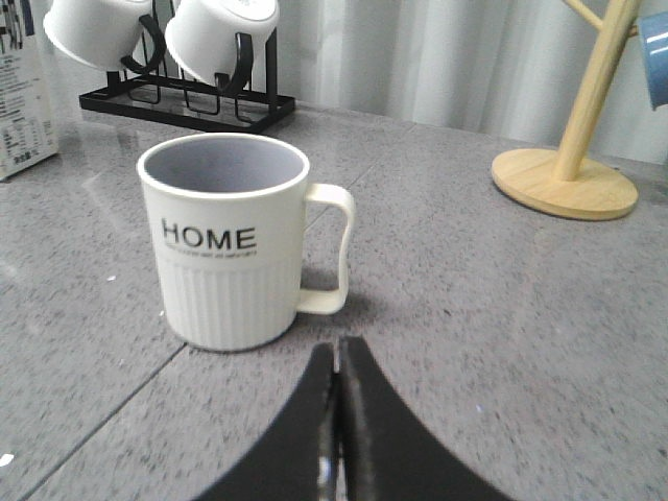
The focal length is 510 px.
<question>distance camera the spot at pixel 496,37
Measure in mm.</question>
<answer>614 mm</answer>
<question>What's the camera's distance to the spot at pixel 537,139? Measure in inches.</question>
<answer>24.4 in</answer>
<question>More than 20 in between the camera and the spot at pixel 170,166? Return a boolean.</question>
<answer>False</answer>
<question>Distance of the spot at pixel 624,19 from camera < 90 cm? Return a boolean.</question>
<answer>True</answer>
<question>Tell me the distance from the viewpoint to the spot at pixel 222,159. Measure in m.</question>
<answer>0.280 m</answer>
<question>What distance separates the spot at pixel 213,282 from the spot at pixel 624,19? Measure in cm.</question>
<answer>35.8 cm</answer>
